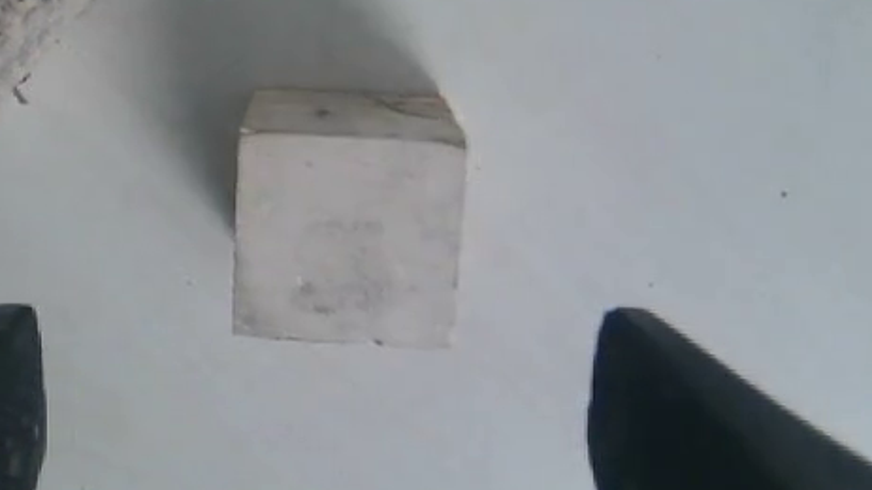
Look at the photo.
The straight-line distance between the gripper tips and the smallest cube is 4.2 cm.
